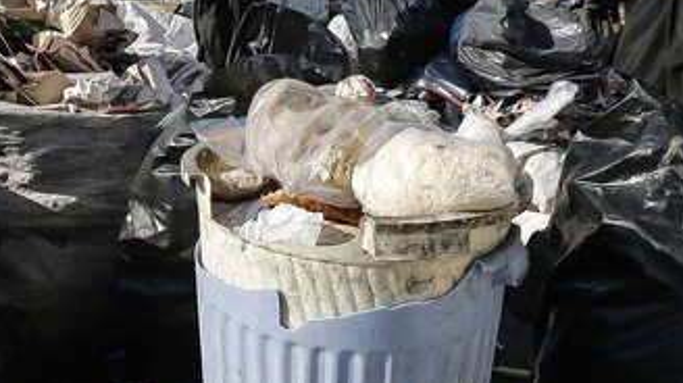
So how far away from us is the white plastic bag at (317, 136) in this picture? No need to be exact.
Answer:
About 54 in
